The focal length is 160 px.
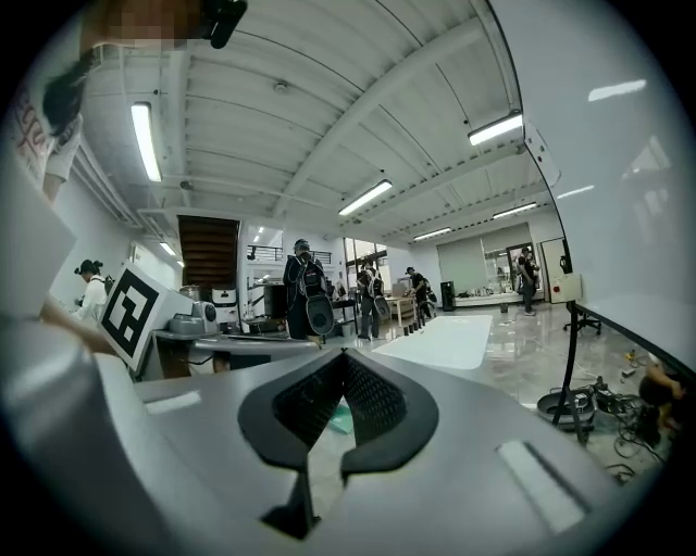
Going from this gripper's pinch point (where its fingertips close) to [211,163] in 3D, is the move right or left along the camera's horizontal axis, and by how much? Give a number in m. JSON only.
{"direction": "left", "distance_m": 1.805}

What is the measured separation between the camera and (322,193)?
2734mm

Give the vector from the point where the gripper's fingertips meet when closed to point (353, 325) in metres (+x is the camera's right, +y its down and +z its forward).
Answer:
(0.121, 1.139, 3.588)

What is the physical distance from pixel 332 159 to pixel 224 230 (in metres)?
2.75

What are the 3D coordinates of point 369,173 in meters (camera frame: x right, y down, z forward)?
(0.311, -1.560, 2.294)

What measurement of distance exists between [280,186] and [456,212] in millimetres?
4045

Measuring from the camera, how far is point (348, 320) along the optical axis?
12.152 feet

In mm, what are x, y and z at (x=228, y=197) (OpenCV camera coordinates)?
(-2065, -1324, 2299)

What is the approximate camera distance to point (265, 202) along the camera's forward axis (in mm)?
2730

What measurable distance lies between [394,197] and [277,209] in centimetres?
222.7

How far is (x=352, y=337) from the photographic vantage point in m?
3.41

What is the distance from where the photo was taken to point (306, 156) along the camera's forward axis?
184.2 cm

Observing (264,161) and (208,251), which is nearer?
(264,161)

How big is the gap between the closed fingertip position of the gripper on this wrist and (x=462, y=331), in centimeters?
161.0

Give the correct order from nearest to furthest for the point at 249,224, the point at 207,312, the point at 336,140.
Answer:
the point at 207,312 < the point at 336,140 < the point at 249,224

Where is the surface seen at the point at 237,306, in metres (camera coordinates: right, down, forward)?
(-2.299, 0.681, 2.976)

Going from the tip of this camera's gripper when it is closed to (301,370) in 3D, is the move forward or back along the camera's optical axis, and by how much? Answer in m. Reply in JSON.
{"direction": "back", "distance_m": 0.032}

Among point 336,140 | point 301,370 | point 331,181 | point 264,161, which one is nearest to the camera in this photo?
point 301,370

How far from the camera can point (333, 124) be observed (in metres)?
1.41

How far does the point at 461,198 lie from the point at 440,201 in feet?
1.56

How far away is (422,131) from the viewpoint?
150.9 centimetres

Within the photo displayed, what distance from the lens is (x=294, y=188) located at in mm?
2229

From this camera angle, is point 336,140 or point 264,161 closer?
point 336,140

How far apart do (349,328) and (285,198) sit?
9.605ft

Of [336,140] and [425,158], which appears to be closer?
[336,140]

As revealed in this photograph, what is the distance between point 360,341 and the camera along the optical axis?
10.126 ft

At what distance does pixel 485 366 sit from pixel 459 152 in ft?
8.56
